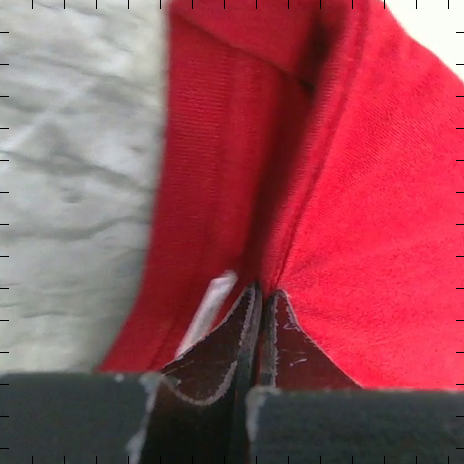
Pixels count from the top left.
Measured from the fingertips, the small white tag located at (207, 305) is 0.020m away.
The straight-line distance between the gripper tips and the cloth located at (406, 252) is 0.067m.
